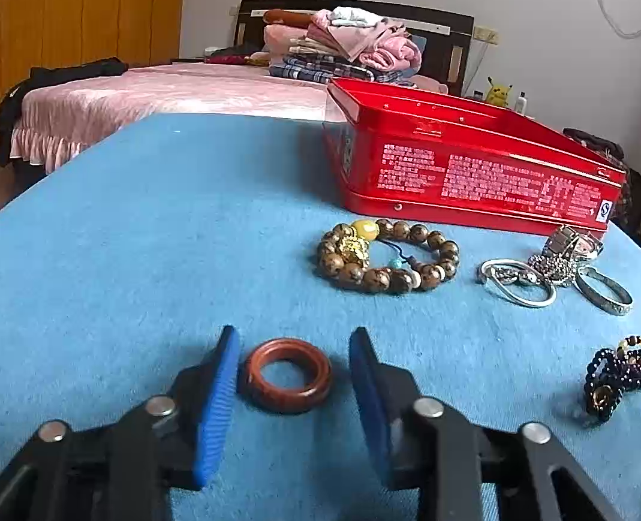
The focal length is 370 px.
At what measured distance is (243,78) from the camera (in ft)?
4.399

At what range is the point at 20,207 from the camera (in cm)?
19.1

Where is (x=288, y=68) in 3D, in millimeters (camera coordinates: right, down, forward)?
(-131, -835, 1450)

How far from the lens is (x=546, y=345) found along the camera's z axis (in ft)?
0.481

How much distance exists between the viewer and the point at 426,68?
2.155 metres

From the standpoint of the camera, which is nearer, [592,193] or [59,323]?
[59,323]

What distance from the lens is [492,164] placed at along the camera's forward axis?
0.219 m

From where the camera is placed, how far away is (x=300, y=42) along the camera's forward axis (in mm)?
1414

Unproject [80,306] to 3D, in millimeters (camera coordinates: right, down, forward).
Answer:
(-99, 20, 129)

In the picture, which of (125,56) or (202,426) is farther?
(125,56)

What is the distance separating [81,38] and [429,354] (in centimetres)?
347.1

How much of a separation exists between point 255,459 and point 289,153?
0.286 metres

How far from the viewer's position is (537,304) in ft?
0.556

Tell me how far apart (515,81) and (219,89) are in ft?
6.520

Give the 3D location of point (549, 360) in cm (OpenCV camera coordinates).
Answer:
(10.3, 4.5, 13.8)

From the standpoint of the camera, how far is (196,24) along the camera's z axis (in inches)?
116.47

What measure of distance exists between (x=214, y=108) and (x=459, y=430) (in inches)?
30.90

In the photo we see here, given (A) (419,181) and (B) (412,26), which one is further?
(B) (412,26)

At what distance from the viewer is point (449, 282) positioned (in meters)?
0.182

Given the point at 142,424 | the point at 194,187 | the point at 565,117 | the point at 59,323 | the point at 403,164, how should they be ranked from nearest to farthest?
the point at 142,424 < the point at 59,323 < the point at 403,164 < the point at 194,187 < the point at 565,117

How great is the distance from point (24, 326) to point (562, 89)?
265.3 centimetres

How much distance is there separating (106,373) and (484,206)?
9.39 inches

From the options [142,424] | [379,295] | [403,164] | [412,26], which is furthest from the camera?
[412,26]
